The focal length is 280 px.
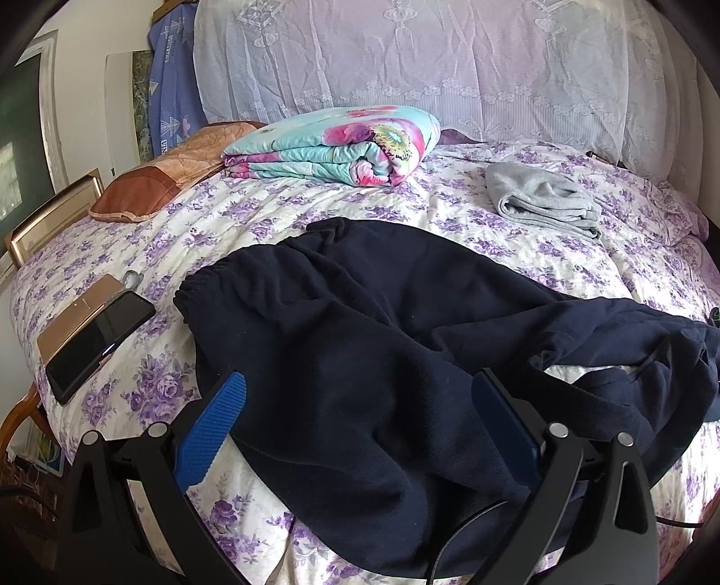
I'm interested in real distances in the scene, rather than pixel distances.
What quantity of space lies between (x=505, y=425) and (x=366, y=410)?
73 millimetres

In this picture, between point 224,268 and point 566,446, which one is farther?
point 224,268

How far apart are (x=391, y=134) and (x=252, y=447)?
49.7cm

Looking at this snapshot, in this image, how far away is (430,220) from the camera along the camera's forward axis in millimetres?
380

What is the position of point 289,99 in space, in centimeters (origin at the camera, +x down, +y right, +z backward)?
(-67.0, -23.3, -75.2)

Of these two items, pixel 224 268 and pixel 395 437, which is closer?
pixel 395 437

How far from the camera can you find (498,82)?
1.738 ft

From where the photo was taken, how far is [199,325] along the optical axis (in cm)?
17.0

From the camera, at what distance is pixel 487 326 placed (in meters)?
0.21

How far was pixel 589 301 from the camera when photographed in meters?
0.20

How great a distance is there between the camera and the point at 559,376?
18.4cm

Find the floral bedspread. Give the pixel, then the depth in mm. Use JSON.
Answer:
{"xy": [134, 251], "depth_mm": 343}

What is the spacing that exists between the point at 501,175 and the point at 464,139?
33.3 cm

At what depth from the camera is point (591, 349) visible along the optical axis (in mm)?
183

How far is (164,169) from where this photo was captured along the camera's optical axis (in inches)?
18.76

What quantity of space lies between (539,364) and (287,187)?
0.48m

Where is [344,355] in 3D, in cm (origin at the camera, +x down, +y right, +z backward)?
(3.2, -0.7, -14.4)

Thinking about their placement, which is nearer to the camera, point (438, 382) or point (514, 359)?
point (438, 382)
